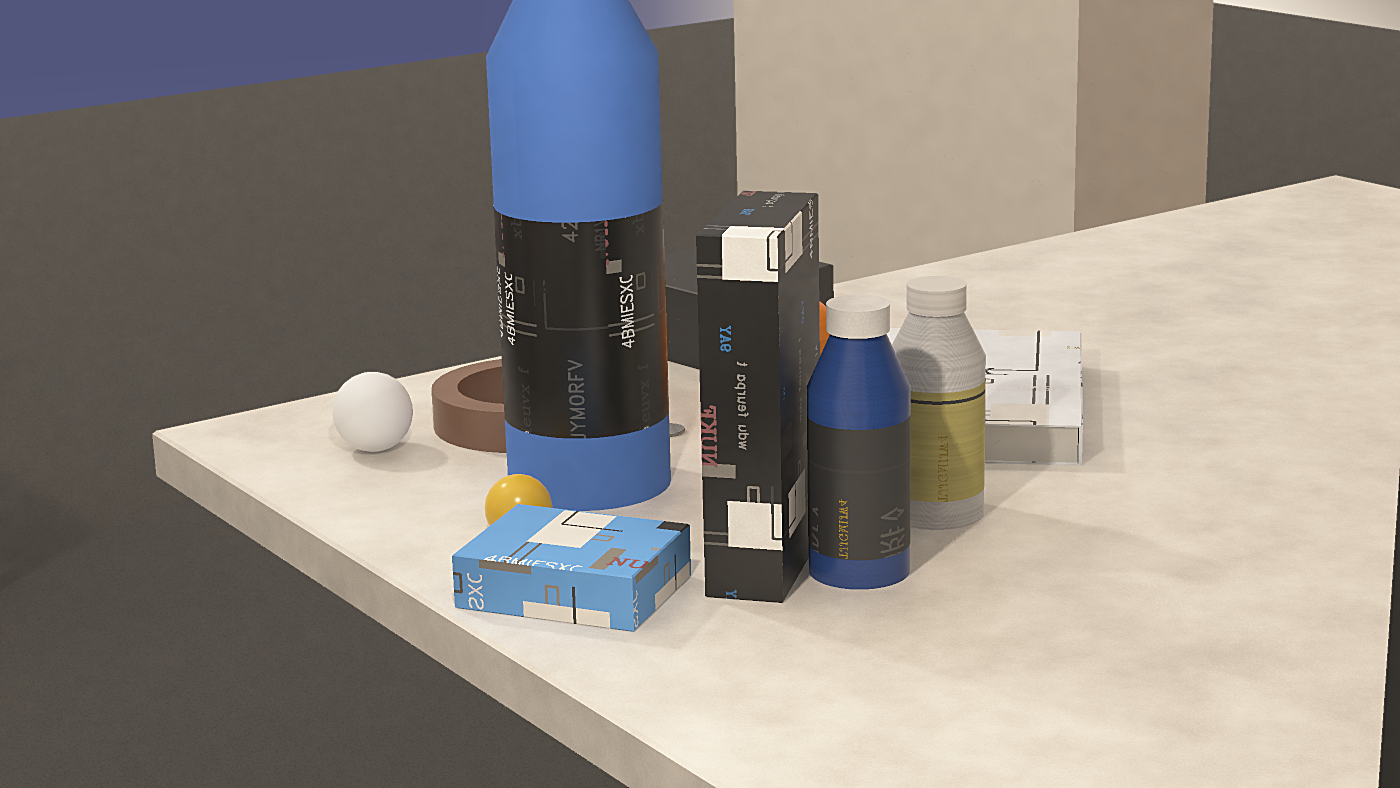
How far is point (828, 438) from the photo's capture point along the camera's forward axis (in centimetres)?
114.4

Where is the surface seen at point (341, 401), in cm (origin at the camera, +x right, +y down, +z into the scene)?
(-19.9, 0.4, 135.3)

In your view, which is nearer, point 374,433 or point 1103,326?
point 374,433

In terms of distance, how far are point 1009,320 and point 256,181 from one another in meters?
3.629

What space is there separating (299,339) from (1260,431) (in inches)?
107.04

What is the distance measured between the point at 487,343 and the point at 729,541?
2744 millimetres

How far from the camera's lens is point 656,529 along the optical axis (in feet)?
3.829

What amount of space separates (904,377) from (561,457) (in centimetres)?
20.9

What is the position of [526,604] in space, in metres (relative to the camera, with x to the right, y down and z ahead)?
(-0.081, 0.098, 1.136)

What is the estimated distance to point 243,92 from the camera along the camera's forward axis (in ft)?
19.608

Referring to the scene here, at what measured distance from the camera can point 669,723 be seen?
1.027 m

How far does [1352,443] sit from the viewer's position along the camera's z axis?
1.344 metres

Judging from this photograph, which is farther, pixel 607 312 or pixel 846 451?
pixel 607 312

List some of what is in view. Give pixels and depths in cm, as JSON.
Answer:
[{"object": "ball", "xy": [372, 411], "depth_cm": 134.5}, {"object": "bottle", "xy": [944, 404], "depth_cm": 121.3}]

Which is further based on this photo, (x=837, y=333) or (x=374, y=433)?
(x=374, y=433)

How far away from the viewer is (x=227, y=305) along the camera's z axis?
4.115 meters

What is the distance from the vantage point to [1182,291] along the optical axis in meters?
1.647

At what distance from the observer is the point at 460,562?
1143 mm
